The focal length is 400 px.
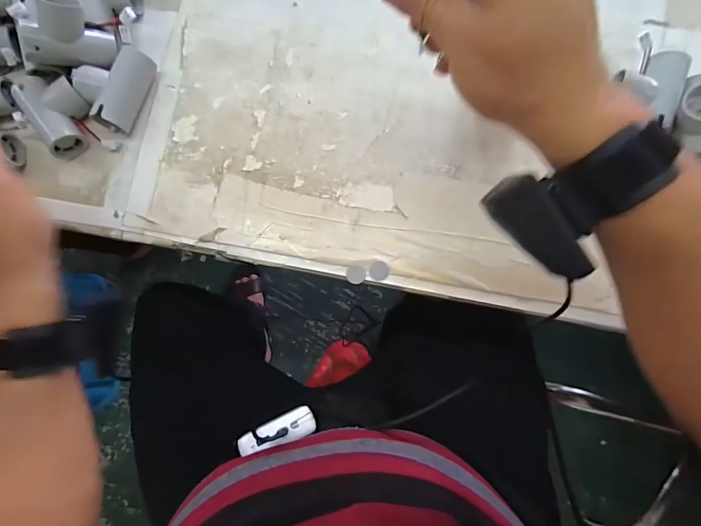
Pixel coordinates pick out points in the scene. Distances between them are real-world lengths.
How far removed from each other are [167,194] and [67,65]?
0.499ft

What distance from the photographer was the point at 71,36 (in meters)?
0.358

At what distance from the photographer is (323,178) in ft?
1.246

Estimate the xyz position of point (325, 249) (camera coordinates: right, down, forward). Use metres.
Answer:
(-0.024, -0.012, 0.369)

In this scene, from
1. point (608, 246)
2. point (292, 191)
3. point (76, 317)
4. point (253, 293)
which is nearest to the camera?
point (608, 246)

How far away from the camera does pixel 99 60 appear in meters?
0.383

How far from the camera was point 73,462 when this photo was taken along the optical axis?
29.8 centimetres

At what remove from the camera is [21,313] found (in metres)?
0.286

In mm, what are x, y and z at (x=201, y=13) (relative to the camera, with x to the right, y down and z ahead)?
(-153, -256, 408)

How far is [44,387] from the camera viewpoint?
0.960 ft

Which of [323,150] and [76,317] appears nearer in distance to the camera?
[76,317]

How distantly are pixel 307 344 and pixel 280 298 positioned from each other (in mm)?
147

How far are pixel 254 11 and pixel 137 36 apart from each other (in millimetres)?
121

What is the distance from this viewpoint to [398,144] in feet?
1.246

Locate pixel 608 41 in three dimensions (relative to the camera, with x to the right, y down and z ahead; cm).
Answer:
(23.9, -20.6, 38.0)

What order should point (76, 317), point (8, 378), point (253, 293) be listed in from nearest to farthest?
point (8, 378)
point (76, 317)
point (253, 293)

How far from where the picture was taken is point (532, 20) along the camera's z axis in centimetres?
19.2

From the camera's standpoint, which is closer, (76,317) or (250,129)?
(76,317)

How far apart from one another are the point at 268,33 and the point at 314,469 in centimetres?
40.1

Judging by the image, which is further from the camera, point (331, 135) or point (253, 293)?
point (253, 293)

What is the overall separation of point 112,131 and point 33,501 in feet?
1.036

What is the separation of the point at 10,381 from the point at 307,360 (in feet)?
2.743

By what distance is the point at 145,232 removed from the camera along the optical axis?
38.3 cm
